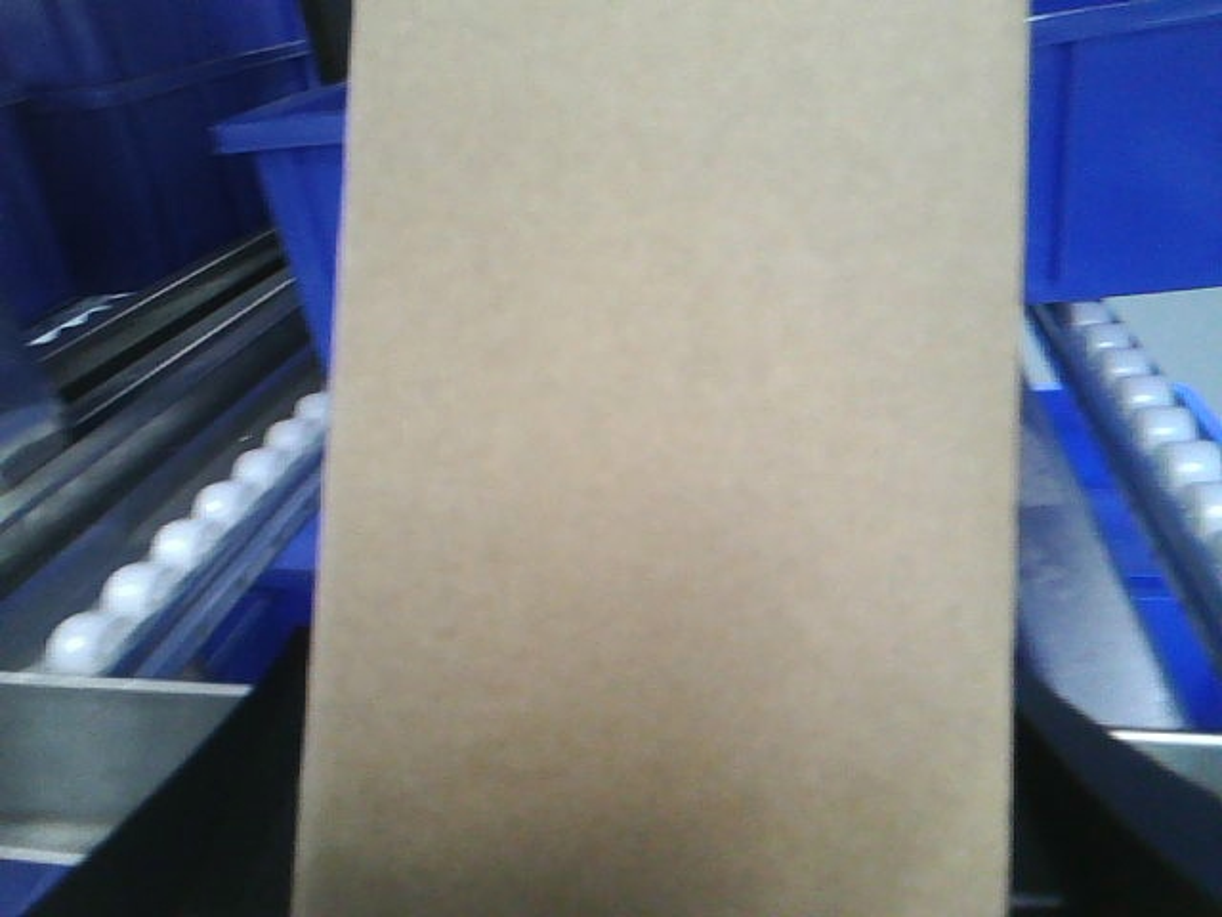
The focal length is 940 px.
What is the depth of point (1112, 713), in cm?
28.5
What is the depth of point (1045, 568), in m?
0.364
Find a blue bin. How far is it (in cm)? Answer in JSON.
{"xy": [1129, 153], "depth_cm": 52.7}
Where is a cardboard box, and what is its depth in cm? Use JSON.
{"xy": [669, 478], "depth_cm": 7.9}
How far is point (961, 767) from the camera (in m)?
0.079
